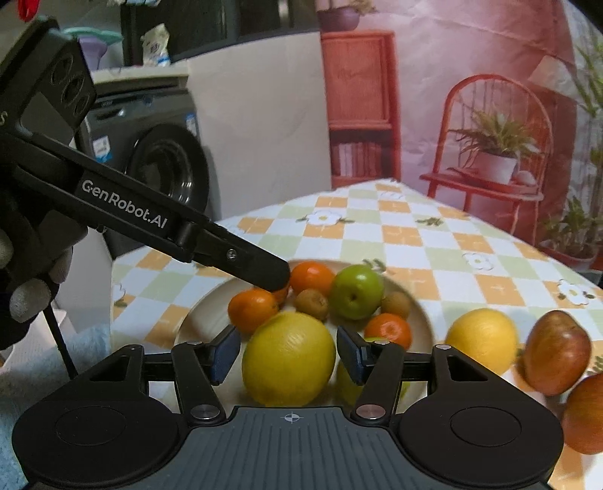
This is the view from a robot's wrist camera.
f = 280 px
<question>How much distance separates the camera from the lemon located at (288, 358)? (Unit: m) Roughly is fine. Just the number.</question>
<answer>0.15</answer>
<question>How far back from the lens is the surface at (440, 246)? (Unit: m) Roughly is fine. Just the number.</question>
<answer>0.34</answer>
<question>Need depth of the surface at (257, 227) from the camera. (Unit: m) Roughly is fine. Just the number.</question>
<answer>0.42</answer>
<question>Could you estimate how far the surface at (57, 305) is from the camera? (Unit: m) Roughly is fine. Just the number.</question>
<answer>0.64</answer>
